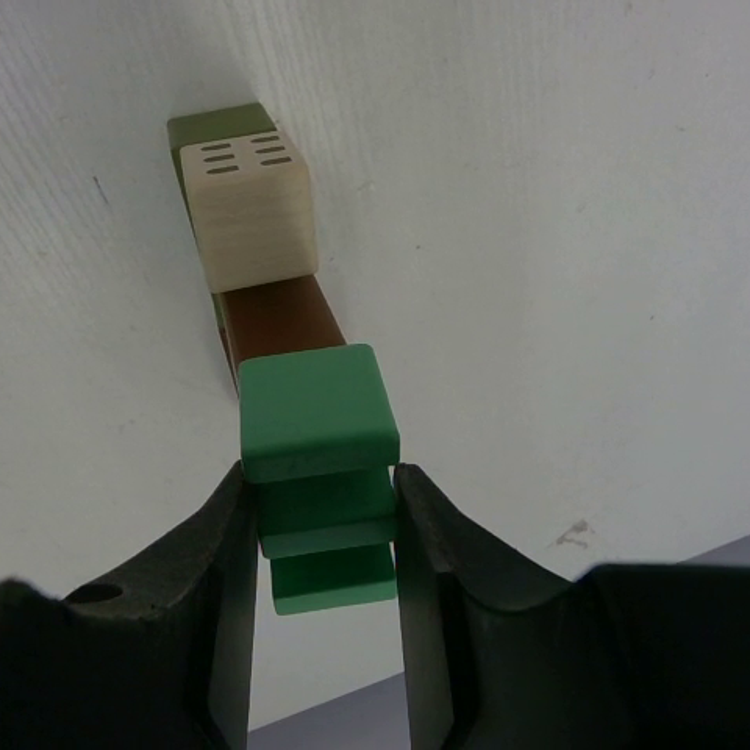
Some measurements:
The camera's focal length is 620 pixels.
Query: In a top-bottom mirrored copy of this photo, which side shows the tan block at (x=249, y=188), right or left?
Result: left
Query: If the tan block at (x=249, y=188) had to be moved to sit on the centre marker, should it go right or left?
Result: right
